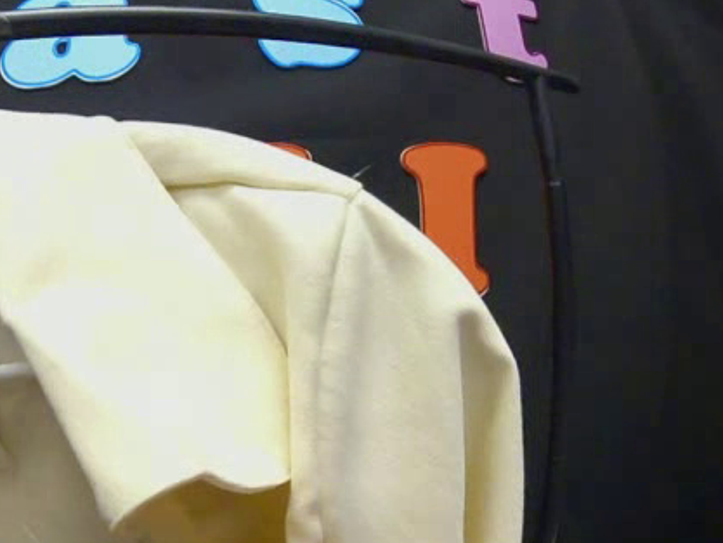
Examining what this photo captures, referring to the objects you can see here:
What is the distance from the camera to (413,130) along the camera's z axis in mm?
940

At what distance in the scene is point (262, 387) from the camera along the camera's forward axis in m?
0.150

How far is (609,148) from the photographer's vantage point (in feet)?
3.486

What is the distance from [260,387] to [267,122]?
2.611ft

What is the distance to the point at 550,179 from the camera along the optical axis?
0.438 meters

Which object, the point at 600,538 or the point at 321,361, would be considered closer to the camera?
the point at 321,361

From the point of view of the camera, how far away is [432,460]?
0.505 feet

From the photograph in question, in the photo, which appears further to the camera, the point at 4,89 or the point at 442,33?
the point at 442,33

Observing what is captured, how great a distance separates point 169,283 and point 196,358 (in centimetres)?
2.8

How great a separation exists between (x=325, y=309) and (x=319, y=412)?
1.23 inches

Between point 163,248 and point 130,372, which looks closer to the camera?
point 130,372

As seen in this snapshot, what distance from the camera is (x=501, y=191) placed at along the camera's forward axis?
0.986 metres

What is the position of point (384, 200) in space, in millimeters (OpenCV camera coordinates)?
(41, -135, 923)

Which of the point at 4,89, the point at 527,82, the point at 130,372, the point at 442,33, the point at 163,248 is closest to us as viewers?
the point at 130,372

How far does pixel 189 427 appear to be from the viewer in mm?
130

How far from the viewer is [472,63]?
38.9cm

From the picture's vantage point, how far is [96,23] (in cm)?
23.4

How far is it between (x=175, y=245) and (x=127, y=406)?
6.3 cm

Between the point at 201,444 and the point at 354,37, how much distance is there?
297 millimetres

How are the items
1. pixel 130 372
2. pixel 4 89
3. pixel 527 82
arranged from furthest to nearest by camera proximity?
pixel 4 89, pixel 527 82, pixel 130 372

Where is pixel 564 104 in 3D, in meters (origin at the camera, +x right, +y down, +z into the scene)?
(0.426, -0.389, 1.034)

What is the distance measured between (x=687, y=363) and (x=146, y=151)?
128.0cm

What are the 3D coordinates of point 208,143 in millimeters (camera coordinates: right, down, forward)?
(-49, -50, 179)
